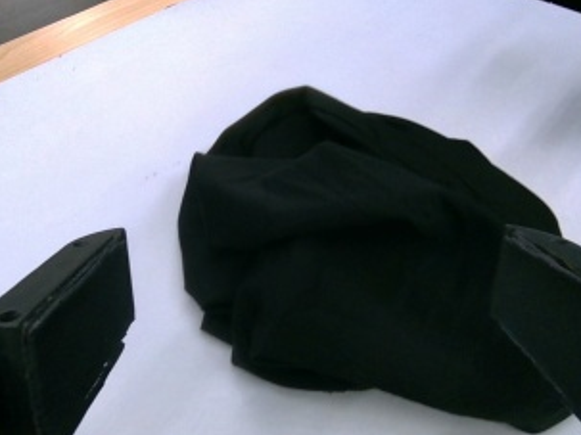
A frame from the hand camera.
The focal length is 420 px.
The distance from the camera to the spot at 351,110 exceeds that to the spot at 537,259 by 16.5 centimetres.
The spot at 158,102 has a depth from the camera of 32.4 centimetres.
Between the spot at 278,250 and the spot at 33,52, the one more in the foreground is the spot at 278,250.
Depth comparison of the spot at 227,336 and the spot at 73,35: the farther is the spot at 73,35.
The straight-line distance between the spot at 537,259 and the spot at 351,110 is 18.0 centimetres.
